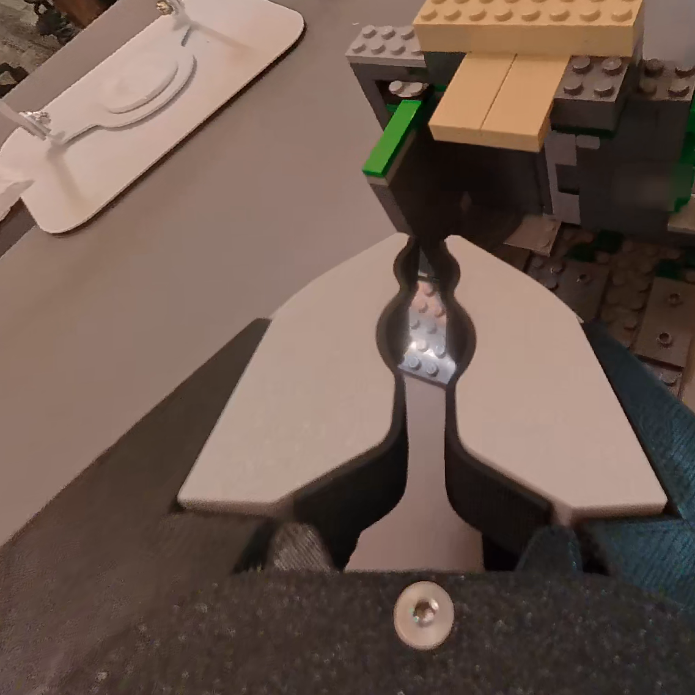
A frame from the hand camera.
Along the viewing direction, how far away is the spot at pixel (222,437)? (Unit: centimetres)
7.8
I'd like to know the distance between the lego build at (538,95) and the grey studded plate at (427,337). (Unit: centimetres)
10.7
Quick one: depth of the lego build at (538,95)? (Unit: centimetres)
11.6
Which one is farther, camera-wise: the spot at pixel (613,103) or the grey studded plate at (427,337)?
grey studded plate at (427,337)
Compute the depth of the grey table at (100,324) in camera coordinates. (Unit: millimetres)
290
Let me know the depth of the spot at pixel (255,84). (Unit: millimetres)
329
